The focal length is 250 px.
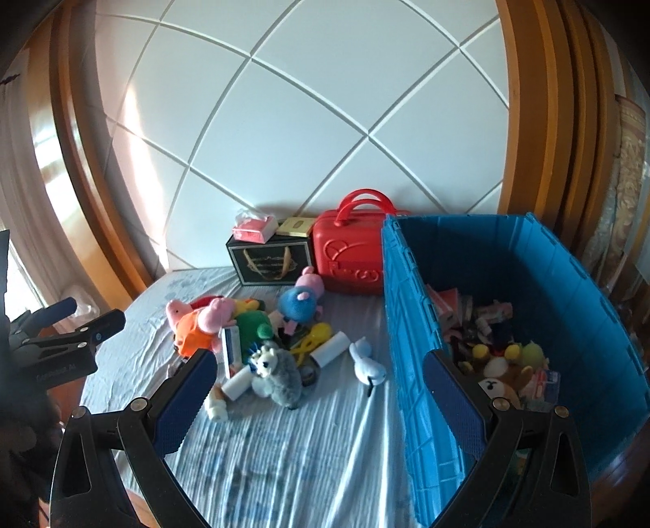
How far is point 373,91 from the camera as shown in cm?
54.5

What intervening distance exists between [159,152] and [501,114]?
1.132 m

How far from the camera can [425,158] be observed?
0.653m

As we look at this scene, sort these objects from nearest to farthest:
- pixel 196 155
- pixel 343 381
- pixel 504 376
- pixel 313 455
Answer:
pixel 504 376 → pixel 313 455 → pixel 343 381 → pixel 196 155

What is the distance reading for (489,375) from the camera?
0.327 m

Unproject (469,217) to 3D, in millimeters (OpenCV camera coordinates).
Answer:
(338, -137, 492)

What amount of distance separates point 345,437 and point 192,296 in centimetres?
72.4

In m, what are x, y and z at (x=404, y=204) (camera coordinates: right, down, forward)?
(0.271, -0.235, 0.760)

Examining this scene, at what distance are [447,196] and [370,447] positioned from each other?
2.447 feet

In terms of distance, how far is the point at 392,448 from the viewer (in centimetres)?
40.7

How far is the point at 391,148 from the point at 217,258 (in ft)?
2.538

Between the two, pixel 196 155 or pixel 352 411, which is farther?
pixel 196 155

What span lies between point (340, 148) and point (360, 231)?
271 millimetres

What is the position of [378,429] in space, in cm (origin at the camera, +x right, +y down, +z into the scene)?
(12.1, 31.8, 44.8)

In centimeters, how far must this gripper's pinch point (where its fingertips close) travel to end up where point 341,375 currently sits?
48.4

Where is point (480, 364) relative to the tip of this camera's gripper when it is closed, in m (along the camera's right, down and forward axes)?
(0.281, 0.119, 0.231)

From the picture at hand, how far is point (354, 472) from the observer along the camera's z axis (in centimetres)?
38.2

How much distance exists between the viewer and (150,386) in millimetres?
570

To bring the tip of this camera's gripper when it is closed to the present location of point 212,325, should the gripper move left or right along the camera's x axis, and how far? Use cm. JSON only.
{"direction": "left", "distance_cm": 25.7}

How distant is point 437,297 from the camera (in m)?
0.506

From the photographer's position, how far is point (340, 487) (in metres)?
0.360

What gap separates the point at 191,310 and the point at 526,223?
947mm

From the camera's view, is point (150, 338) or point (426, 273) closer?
point (426, 273)

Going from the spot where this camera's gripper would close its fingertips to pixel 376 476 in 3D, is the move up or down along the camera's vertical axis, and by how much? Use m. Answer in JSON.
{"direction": "down", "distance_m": 0.353}

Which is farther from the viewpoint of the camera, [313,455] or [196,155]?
[196,155]

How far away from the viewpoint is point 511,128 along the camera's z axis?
1.533ft

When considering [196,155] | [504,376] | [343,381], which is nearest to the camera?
[504,376]
